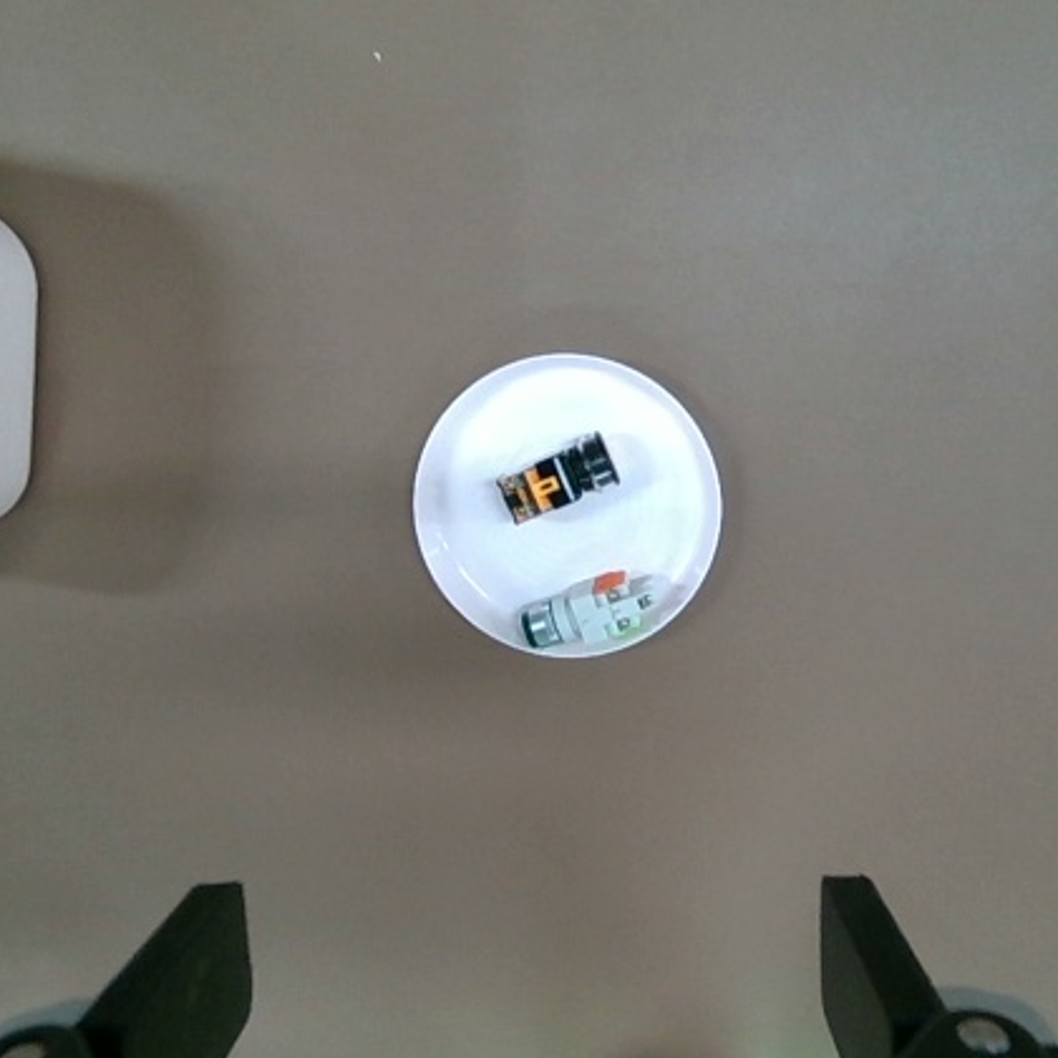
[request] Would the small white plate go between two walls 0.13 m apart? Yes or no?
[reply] No.
